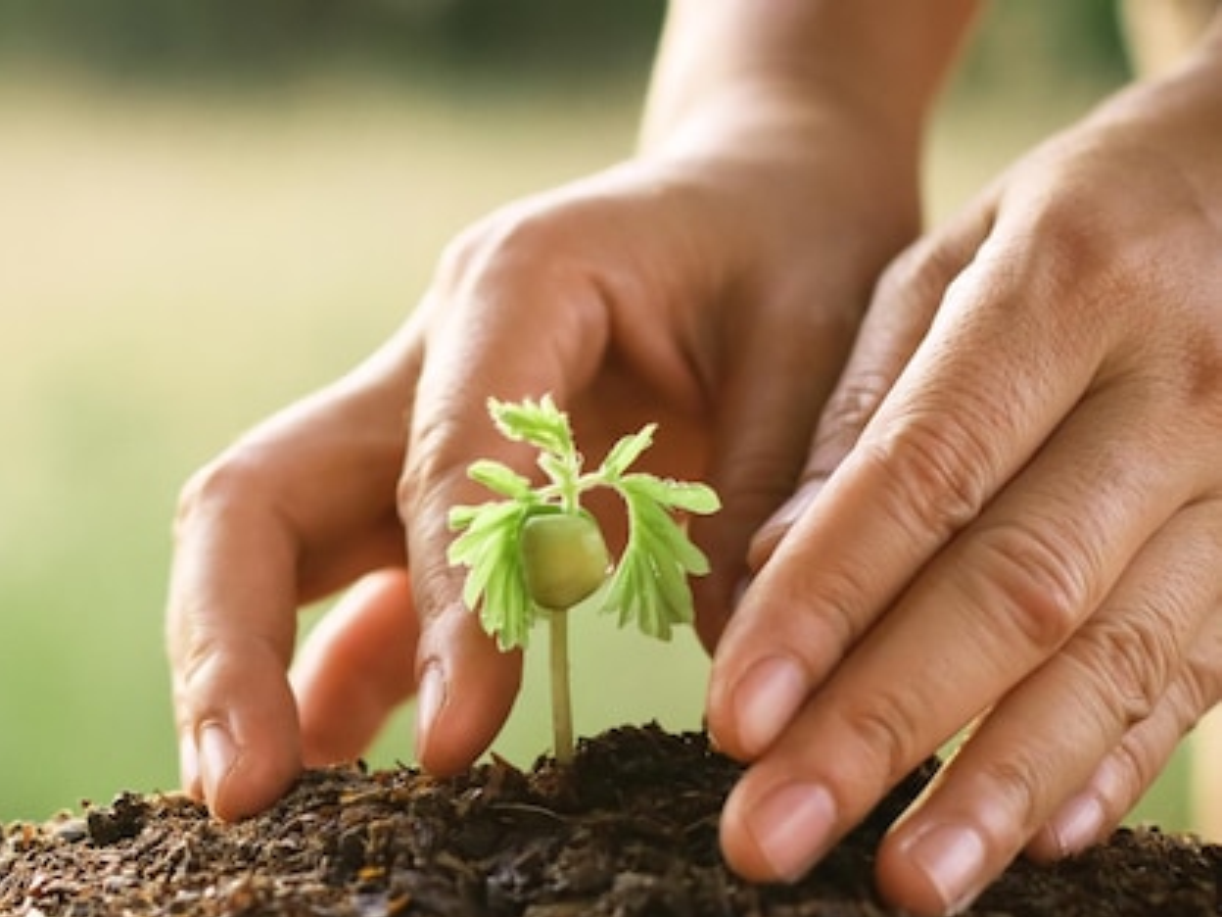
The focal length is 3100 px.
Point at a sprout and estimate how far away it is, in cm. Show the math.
Location: (571, 545)
Endpoints: (527, 401), (571, 756)
Apparent size = sqrt((571 - 527)^2 + (756 - 401)^2) = 358 px
Physical size: about 4.9 cm
Distance = focal length * physical size / apparent size = 3100 * 4.9 / 358 = 42.4 cm
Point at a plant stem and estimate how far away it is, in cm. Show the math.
Location: (562, 689)
Endpoints: (559, 609), (562, 765)
Apparent size = sqrt((562 - 559)^2 + (765 - 609)^2) = 156 px
Physical size: about 2.2 cm
Distance = focal length * physical size / apparent size = 3100 * 2.2 / 156 = 43.7 cm
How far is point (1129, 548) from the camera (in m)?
0.44
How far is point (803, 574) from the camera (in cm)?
43.1
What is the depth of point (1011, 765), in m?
0.43
